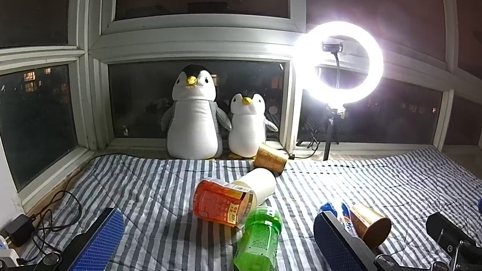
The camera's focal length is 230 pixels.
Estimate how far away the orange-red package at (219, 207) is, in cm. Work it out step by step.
Actual size ~ 7.7 cm
Opposite edges: (215, 222), (227, 183)
Size in the image = sqrt((227 - 215)**2 + (222 - 183)**2) = 41 px
Depth = focal length * actual size / size in the image = 230 * 7.7 / 41 = 43.2 cm
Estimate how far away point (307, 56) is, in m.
0.602
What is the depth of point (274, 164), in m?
0.620
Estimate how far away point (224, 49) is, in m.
0.686
